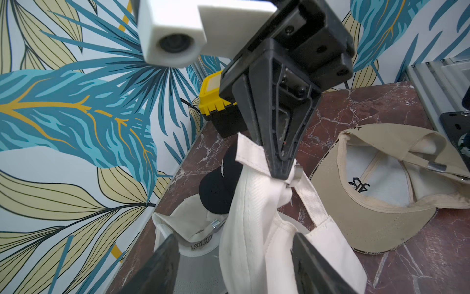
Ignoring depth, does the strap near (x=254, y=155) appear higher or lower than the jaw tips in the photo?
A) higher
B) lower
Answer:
A)
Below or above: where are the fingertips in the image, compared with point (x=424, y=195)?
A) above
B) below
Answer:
B)
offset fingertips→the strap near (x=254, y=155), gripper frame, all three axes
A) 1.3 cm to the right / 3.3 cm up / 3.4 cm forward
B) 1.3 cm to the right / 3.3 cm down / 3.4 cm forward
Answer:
A)
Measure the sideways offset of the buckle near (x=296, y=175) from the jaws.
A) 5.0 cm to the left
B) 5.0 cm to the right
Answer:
B)
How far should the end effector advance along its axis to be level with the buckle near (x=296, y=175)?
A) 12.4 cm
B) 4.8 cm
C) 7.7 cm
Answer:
B)
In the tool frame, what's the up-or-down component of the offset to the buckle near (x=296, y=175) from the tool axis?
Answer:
0.7 cm up
